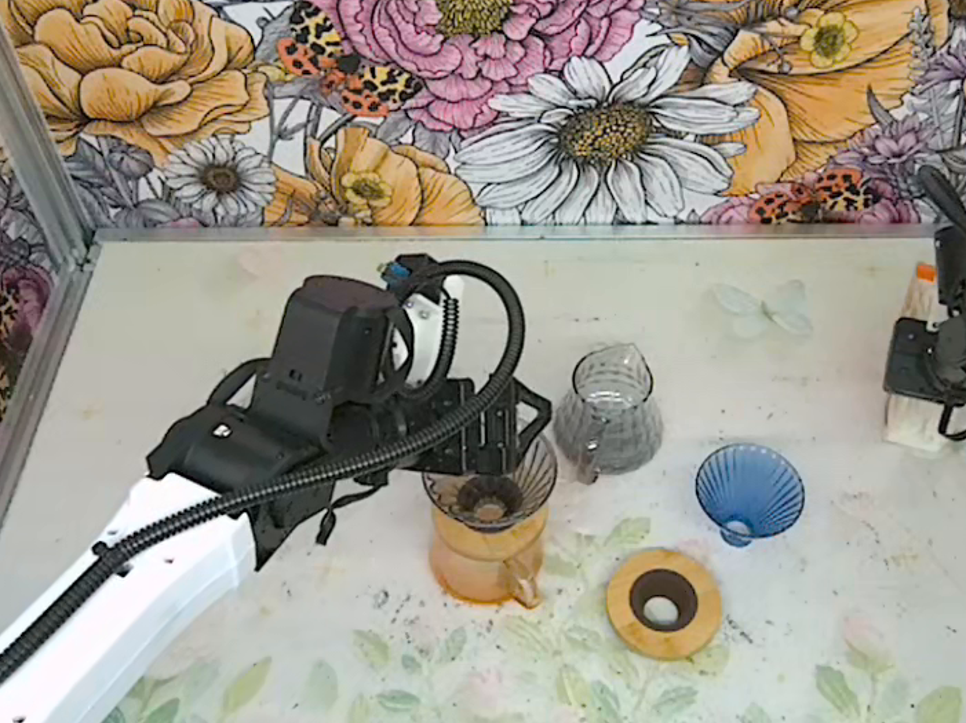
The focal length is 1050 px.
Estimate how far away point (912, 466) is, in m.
1.040
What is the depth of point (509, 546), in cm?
87.5
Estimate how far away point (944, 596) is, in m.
0.954
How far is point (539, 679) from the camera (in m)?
0.903
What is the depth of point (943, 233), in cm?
84.4
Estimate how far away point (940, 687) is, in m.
0.893
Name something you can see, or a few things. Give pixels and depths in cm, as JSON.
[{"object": "blue glass dripper", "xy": [747, 492], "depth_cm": 97.5}, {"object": "right wooden dripper ring", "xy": [664, 646], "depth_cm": 89.2}, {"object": "orange glass carafe", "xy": [470, 565], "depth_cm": 89.4}, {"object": "grey glass pitcher", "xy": [622, 428], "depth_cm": 98.9}]
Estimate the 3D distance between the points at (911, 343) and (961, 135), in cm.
37.6
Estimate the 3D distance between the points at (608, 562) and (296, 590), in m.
0.285
